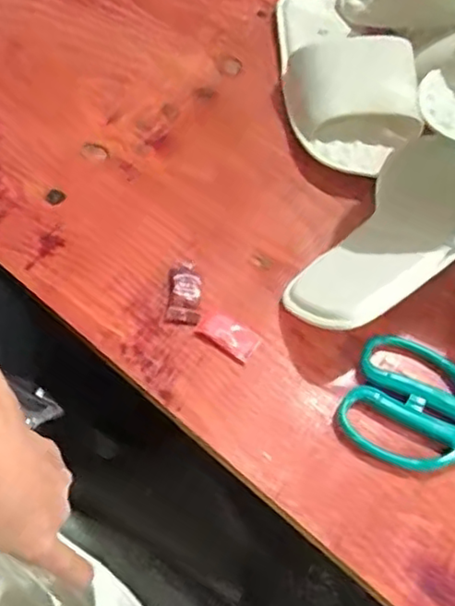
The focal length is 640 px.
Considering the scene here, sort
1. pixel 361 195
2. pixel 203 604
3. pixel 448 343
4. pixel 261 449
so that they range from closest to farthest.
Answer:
pixel 261 449 → pixel 448 343 → pixel 361 195 → pixel 203 604

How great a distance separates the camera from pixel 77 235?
0.46 meters

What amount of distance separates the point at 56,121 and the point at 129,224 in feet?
0.40

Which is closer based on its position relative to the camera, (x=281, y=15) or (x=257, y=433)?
(x=257, y=433)

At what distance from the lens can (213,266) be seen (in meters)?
0.46

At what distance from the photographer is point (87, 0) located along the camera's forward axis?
1.973 feet

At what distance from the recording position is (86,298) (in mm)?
429

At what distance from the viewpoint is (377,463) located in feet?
1.27

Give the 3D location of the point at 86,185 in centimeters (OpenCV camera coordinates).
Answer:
(-10.8, -9.0, 48.1)

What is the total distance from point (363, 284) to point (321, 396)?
0.248 feet

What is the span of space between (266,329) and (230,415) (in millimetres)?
65

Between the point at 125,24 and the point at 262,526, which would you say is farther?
the point at 262,526

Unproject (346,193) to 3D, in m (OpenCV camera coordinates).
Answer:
(0.091, -0.085, 0.498)

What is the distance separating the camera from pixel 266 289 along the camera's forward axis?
1.467 ft

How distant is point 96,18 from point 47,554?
46.8 cm

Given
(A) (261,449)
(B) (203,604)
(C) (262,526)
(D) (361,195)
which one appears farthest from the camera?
(C) (262,526)

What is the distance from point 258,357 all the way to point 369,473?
0.319ft

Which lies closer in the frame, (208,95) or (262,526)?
(208,95)

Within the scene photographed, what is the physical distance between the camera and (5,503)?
0.34 metres

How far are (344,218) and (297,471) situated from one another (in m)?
0.20

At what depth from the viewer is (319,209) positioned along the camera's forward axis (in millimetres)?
488

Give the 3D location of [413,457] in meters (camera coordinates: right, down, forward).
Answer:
(0.110, 0.093, 0.390)

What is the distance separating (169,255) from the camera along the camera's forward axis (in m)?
0.45
